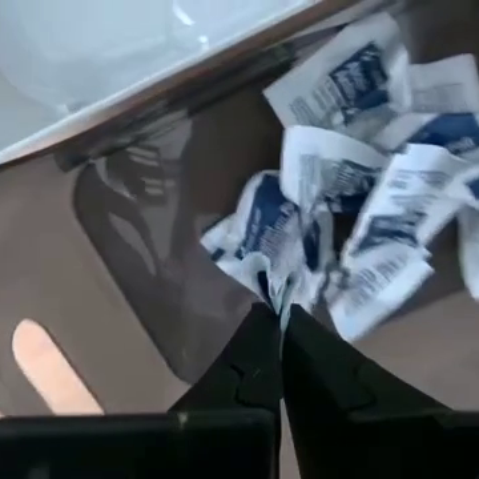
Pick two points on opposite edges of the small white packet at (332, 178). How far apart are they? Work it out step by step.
Physical size ≈ 2.8 cm
Endpoints: (329, 209), (338, 133)
Apparent size = √((338 − 329)² + (209 − 133)²) = 77 px
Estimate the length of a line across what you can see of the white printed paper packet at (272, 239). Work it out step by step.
Physical size ≈ 4.1 cm
Endpoints: (236, 211), (324, 279)
Apparent size = √((324 − 236)² + (279 − 211)²) = 111 px
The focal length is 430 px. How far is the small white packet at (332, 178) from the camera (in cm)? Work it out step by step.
Distance from the camera = focal length × physical size / apparent size = 430 × 2.8 / 77 = 15.6 cm
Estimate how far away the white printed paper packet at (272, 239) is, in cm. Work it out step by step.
Distance from the camera = focal length × physical size / apparent size = 430 × 4.1 / 111 = 15.9 cm
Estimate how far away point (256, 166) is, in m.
0.168
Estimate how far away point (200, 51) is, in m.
0.150
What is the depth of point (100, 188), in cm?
16.7
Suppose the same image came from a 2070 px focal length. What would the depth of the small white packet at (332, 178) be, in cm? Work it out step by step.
Distance from the camera = focal length × physical size / apparent size = 2070 × 2.8 / 77 = 75.3 cm
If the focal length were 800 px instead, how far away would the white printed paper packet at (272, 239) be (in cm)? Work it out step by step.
Distance from the camera = focal length × physical size / apparent size = 800 × 4.1 / 111 = 29.5 cm
